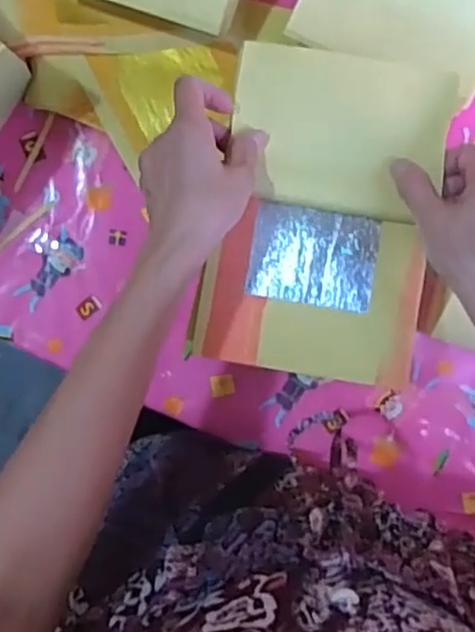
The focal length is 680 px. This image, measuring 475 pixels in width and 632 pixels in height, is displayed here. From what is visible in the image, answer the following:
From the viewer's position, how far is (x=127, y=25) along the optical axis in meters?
0.60

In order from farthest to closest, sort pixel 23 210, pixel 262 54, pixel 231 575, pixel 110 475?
pixel 23 210, pixel 262 54, pixel 110 475, pixel 231 575

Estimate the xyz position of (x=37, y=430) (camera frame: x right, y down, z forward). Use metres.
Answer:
(-0.111, 0.062, 0.381)

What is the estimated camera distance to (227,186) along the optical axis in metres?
0.43

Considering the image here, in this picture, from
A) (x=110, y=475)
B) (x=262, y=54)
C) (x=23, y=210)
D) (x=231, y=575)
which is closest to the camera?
(x=231, y=575)

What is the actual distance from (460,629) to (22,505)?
0.22 metres

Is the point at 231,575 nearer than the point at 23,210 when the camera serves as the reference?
Yes

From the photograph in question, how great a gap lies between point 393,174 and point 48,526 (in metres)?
0.32

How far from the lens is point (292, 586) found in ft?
1.09

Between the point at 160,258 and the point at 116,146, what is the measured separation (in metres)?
0.24

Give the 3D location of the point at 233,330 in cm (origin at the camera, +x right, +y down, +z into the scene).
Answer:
(-0.3, 0.8, 50.4)

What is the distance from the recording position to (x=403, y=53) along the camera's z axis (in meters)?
0.54

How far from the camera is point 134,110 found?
60.0 centimetres

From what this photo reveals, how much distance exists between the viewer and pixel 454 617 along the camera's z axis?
1.097ft

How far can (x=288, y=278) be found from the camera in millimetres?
500

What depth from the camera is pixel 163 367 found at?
62.6 cm

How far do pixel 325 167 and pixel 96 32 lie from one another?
10.48 inches

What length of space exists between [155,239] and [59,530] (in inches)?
6.77

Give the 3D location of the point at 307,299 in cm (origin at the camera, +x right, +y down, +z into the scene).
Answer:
(5.1, -1.4, 50.1)

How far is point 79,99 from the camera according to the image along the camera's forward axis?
594 mm

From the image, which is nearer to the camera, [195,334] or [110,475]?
[110,475]

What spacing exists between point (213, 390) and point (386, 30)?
0.34 metres
